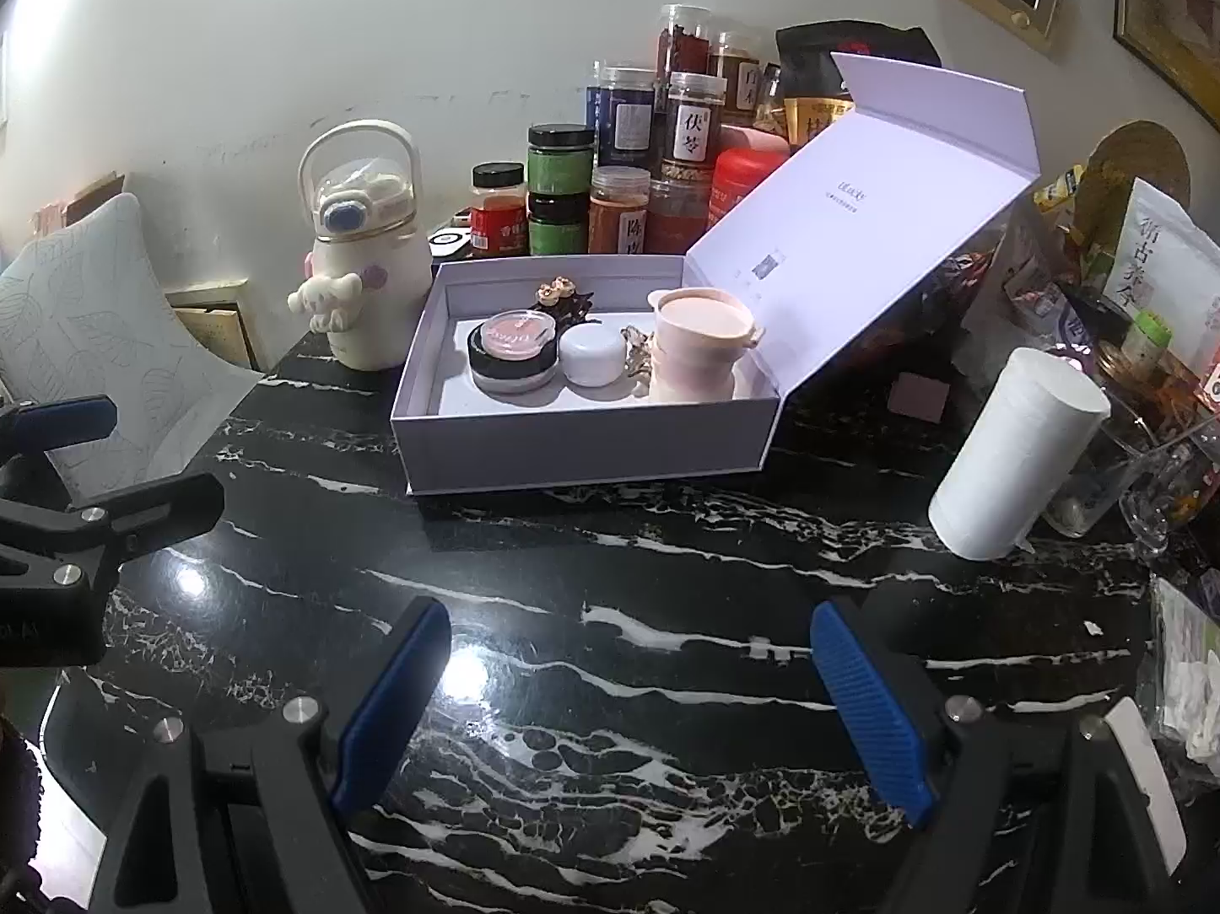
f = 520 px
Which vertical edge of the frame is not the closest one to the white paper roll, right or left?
Left.
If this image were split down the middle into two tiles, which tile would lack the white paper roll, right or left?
Left.
